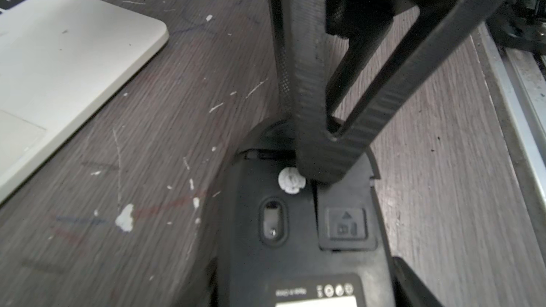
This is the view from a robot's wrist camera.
Before approaching the black mouse @ 298,226, how far must I move horizontally and vertically to be lined up?
[A] left by 1 mm, down by 28 mm
[B] left by 1 mm, up by 28 mm

[B]

What's the camera depth reading for the black mouse @ 298,226?
[A] 53 mm
[B] 78 mm

[B]

